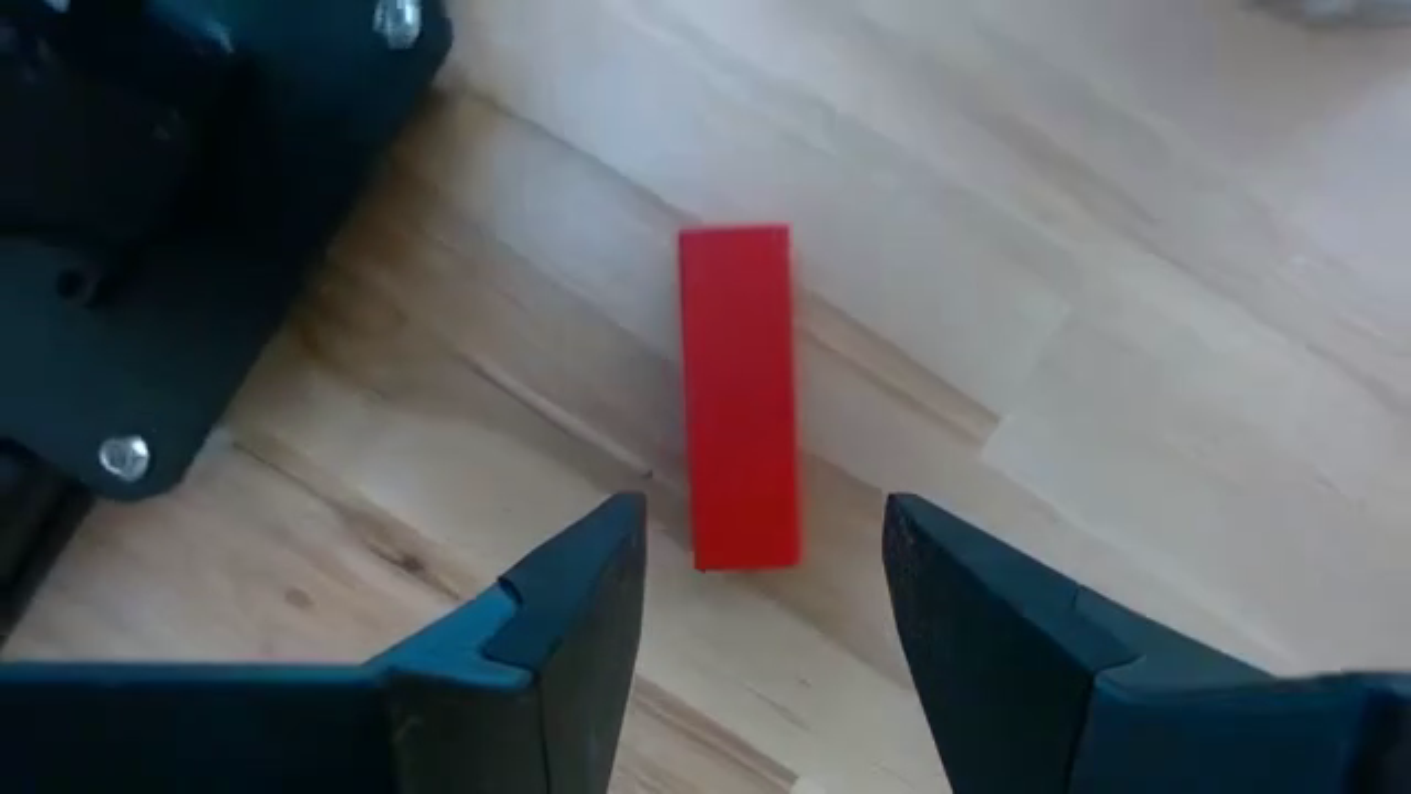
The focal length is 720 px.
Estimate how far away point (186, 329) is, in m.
0.15
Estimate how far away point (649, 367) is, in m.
0.17
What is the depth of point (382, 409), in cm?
17.4
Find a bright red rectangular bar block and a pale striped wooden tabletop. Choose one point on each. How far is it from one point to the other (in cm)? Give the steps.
Bright red rectangular bar block: at (739, 398), depth ≈ 15.6 cm
Pale striped wooden tabletop: at (1147, 287), depth ≈ 17.0 cm
Difference across the image ≈ 10.2 cm
Depth difference = 17.0 - 15.6 = 1.4 cm
Straight-line distance = √(difference across the image² + depth difference²) = √(10.2² + 1.4²) = 10.3 cm
